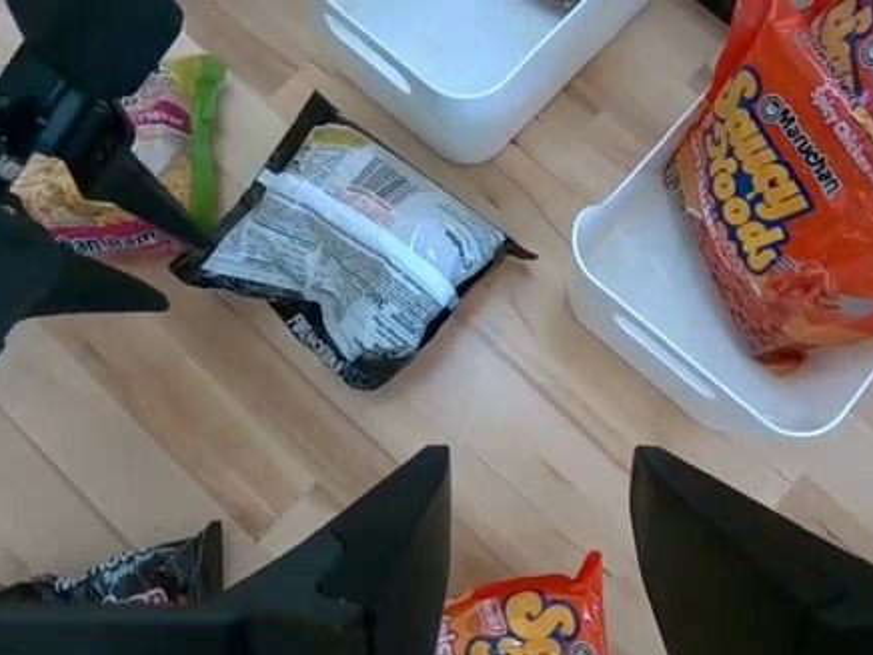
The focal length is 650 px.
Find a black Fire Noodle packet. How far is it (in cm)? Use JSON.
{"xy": [347, 241], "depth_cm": 31.4}
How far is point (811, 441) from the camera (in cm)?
34.5
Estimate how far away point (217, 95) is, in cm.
38.0
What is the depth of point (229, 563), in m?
0.328
